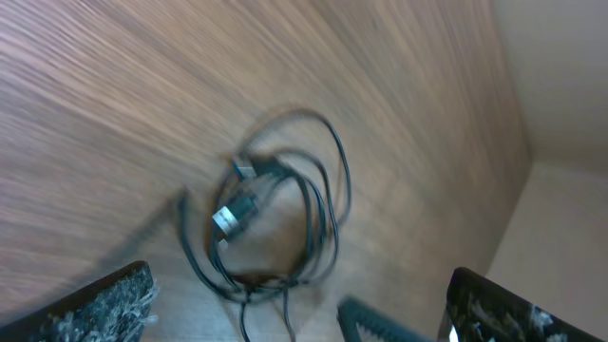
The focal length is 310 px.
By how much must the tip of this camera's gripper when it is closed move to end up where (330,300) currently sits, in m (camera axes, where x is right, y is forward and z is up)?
(0.030, 0.258, -0.114)

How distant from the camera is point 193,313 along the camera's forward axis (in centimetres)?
24.0

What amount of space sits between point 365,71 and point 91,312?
0.286 m

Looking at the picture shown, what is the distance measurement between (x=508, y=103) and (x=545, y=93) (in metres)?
0.063

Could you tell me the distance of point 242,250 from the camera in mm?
256

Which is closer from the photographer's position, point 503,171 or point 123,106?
point 123,106

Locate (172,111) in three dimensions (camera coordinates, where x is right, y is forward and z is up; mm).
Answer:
(-84, 195, 38)

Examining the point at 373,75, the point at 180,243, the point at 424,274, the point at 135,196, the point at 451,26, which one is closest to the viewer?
the point at 135,196

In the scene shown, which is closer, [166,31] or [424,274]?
[166,31]

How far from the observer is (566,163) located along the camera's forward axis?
72.7 cm

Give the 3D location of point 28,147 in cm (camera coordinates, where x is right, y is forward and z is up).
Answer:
(-14.0, 15.4, 1.2)

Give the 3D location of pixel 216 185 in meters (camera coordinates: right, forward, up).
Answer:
(-0.065, 0.226, -0.010)

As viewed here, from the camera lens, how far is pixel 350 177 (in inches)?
12.73

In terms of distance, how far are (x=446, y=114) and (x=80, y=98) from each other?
41.5 cm

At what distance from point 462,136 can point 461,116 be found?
0.035 metres

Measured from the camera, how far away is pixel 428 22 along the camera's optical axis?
1.139ft

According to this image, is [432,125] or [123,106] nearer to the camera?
[123,106]

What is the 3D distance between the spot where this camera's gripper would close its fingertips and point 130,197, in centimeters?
14.5

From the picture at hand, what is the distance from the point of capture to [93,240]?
183 mm

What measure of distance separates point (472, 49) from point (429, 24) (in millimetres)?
122

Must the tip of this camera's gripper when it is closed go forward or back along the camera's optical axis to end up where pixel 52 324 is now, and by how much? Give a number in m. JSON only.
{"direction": "back", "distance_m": 0.036}

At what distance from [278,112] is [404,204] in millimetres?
240

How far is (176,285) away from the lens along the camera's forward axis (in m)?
0.224

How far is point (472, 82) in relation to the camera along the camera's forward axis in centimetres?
45.1

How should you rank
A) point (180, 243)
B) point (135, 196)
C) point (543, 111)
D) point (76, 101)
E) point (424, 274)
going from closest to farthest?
point (76, 101) → point (135, 196) → point (180, 243) → point (424, 274) → point (543, 111)

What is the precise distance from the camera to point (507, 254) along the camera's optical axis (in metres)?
0.753

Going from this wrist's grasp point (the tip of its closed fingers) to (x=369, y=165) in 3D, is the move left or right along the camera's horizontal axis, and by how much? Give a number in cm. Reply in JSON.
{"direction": "right", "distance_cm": 7.2}
